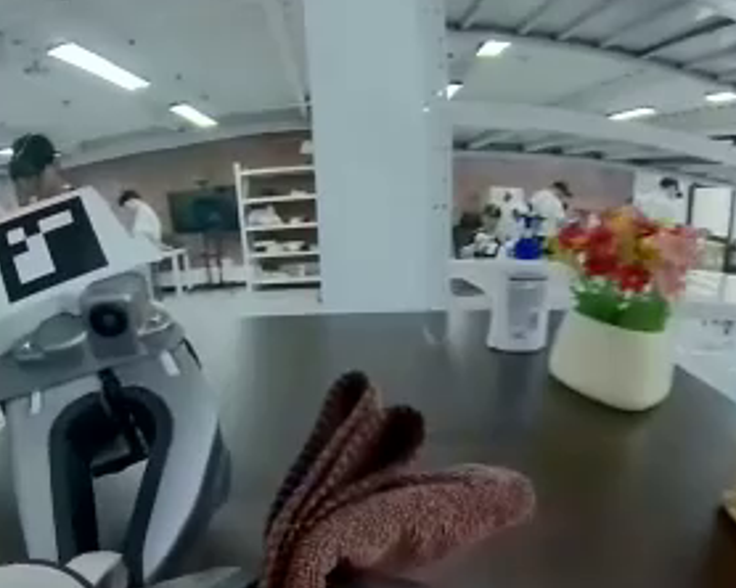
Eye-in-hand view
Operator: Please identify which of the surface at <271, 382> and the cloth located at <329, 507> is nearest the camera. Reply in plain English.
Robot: Of the surface at <271, 382> and the cloth located at <329, 507>, nearest the camera position is the cloth located at <329, 507>.
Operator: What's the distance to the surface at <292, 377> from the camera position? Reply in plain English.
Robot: Measured from the camera, the surface at <292, 377> is 0.431 metres away.
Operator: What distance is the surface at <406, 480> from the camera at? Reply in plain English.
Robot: The surface at <406, 480> sits 0.100 metres from the camera.
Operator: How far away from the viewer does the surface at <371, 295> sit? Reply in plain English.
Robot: The surface at <371, 295> lies at roughly 0.909 metres from the camera.
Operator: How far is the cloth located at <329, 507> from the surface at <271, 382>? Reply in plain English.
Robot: Measured in 3D, the distance from the cloth located at <329, 507> to the surface at <271, 382> is 0.344 metres.
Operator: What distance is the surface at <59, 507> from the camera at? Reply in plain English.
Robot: Judging by eye, the surface at <59, 507> is 0.109 metres from the camera.
